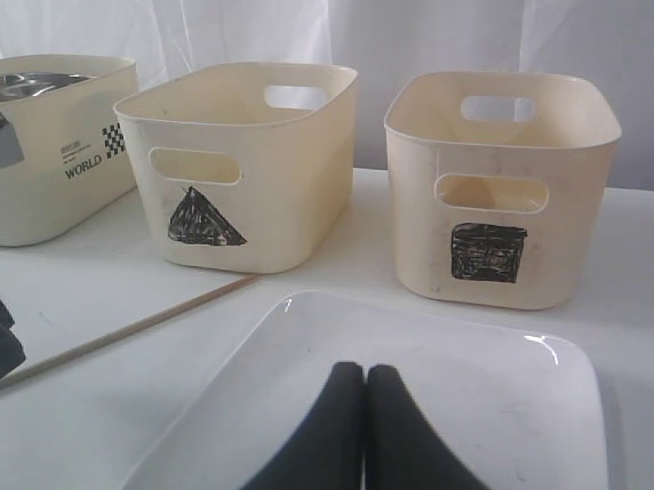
The distance separating the white plate @ [509, 396] from the fingertips is 27.0 centimetres.
